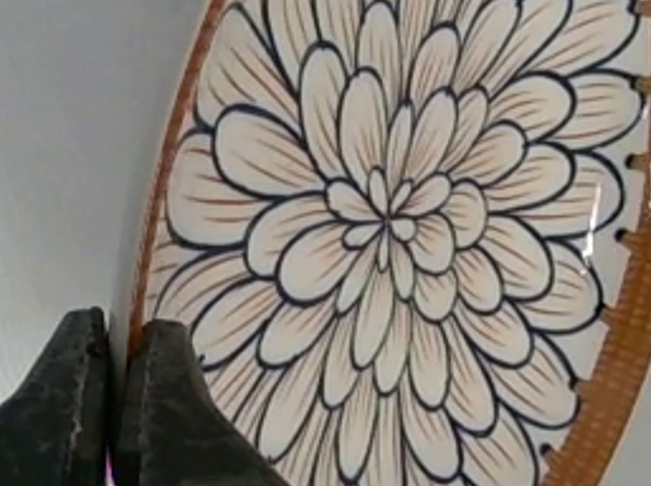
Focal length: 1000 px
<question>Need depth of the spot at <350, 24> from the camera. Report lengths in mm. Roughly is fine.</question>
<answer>186 mm from the camera.</answer>
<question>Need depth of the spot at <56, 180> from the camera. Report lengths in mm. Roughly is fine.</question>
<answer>284 mm from the camera.</answer>
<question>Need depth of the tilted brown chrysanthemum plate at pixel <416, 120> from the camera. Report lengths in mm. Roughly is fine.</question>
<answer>206 mm from the camera.</answer>
